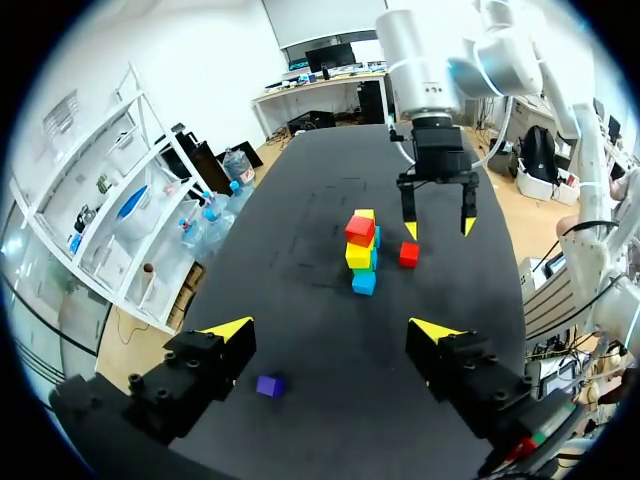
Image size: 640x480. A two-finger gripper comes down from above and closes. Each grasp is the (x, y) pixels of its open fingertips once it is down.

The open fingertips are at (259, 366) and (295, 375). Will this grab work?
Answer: No

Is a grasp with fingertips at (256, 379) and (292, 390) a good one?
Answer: Yes

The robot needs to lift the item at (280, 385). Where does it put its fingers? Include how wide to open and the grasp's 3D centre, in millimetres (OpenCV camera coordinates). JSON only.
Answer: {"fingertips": [[252, 382], [295, 386]], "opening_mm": 78, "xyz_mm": [-90, 224, 271]}

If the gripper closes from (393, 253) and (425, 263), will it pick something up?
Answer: No

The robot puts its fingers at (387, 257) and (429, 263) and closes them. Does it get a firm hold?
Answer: No

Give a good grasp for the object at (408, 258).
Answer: [[396, 257], [420, 258]]

